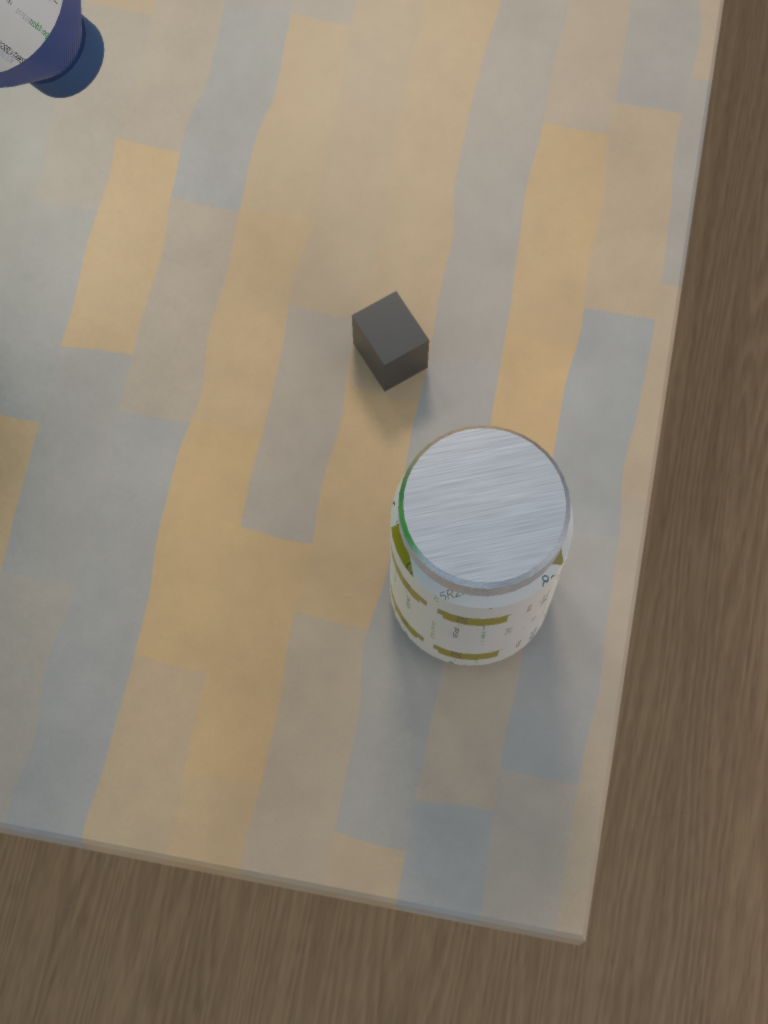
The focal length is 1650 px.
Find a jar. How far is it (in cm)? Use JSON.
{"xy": [478, 544], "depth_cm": 64.0}
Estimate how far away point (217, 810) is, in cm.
73.1
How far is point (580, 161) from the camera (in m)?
0.835
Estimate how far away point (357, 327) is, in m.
0.775
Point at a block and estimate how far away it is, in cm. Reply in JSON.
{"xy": [390, 341], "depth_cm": 76.8}
